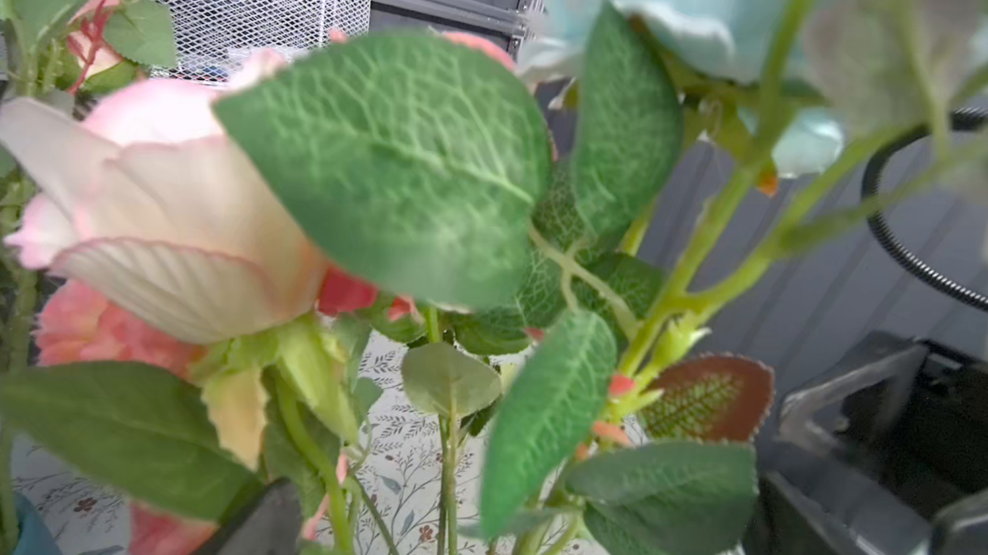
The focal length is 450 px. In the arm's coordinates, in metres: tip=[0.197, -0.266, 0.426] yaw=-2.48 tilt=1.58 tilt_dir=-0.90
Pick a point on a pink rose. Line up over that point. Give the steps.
Pink rose: at (156, 217)
Going straight down, the gripper lands at: (517, 509)
Error right in the image ≈ -0.076 m
Error up in the image ≈ 0.013 m
Image right, in the arm's axes = (cos(yaw), sin(yaw)) = (cos(-2.48), sin(-2.48)) = (-0.789, -0.614)
Image up, in the arm's axes = (-sin(yaw), cos(yaw)) = (0.614, -0.789)
Move = error right * image right + error up * image up = -0.076 * (-0.789, -0.614) + 0.013 * (0.614, -0.789) = (0.068, 0.036) m
Goal = tip + move = (0.197, -0.266) + (0.068, 0.036) = (0.265, -0.230) m
Distance to move = sqrt(0.068^2 + 0.036^2) = 0.077 m
Lined up before the move (within 0.02 m)? 0.077 >= 0.02, so no
